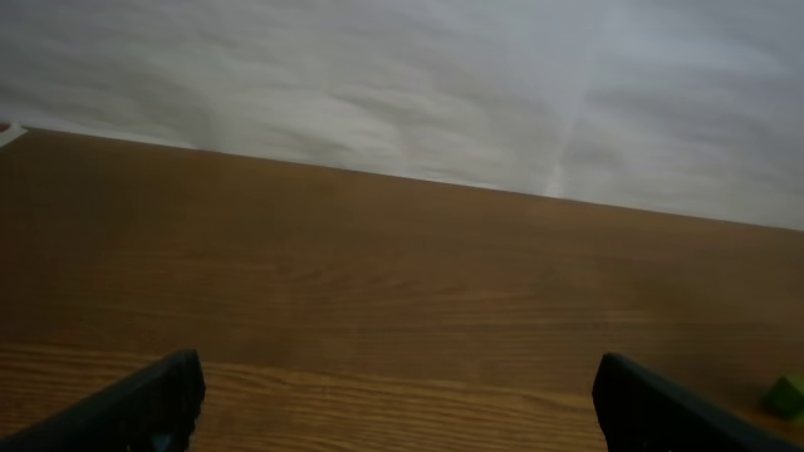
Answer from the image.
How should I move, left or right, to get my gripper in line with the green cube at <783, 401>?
right
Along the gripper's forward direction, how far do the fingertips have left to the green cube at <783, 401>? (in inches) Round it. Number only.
7
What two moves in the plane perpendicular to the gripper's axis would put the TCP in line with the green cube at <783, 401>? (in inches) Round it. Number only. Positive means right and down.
[12, 8]
